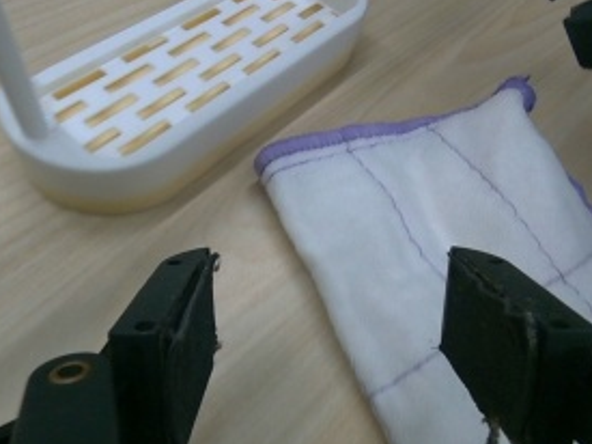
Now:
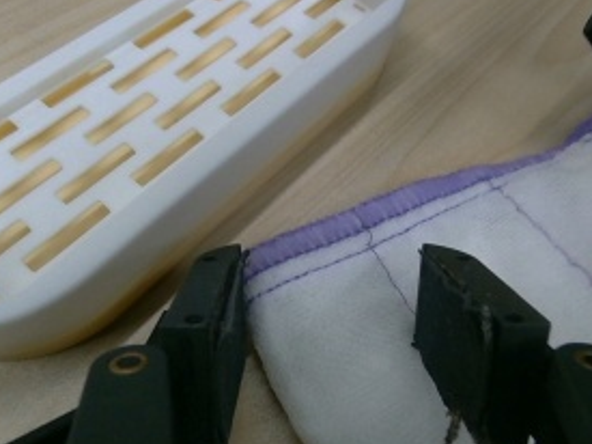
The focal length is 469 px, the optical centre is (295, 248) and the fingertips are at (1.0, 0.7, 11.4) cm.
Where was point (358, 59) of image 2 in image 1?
[334, 44]
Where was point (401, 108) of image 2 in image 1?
[364, 82]
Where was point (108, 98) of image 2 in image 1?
[166, 59]
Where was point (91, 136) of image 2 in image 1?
[156, 82]
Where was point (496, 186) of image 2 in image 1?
[431, 128]
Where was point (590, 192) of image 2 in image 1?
[498, 134]
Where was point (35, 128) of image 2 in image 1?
[118, 74]
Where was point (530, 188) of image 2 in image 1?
[456, 131]
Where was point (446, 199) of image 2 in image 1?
[398, 134]
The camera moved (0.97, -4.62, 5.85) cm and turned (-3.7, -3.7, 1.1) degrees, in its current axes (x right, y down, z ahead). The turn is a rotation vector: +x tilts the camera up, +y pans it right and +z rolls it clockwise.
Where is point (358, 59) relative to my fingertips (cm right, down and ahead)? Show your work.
In image 1: (334, 44)
Lens distortion: small
Corrected for the turn = (334, 44) rotated by (3.7, 3.7, -1.1) degrees = (362, 4)
Shift in y = 4 − 59 = -55 px
Pixels from centre = 4 − 248 = -244 px
Depth = (focal length × move down − pixels from centre × move ahead) / shift = (469 × (-4.62) − (-244) × 5.85) / (-55) = (-2166.78 − (-1427.4)) / (-55) = -739.38 / (-55) = 13.4 cm
Right of the camera = (x − centre x) × depth / focal length = (358 − 295) × 13.4 / 469 = 1.8 cm
Down from the camera = (y − centre y) × depth / focal length = (59 − 248) × 13.4 / 469 = -5.4 cm
From the fingertips = (right, down, depth) − fingertips = (1.8, -5.4, 13.4) − (1.0, 0.7, 11.4) = (0.8, -6.1, 2.0) cm
Between the fingers? no
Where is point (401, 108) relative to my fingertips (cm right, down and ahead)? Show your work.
In image 1: (364, 82)
Lens distortion: small
Corrected for the turn = (364, 82) rotated by (3.7, 3.7, -1.1) degrees = (394, 43)
Shift in y = 43 − 108 = -65 px
Pixels from centre = 43 − 248 = -205 px
Depth = (focal length × move down − pixels from centre × move ahead) / shift = (469 × (-4.62) − (-205) × 5.85) / (-65) = (-2166.78 − (-1199.25)) / (-65) = -967.53 / (-65) = 14.9 cm
Right of the camera = (x − centre x) × depth / focal length = (401 − 295) × 14.9 / 469 = 3.4 cm
Down from the camera = (y − centre y) × depth / focal length = (108 − 248) × 14.9 / 469 = -4.4 cm
From the fingertips = (right, down, depth) − fingertips = (3.4, -4.4, 14.9) − (1.0, 0.7, 11.4) = (2.4, -5.1, 3.5) cm
Between the fingers? no
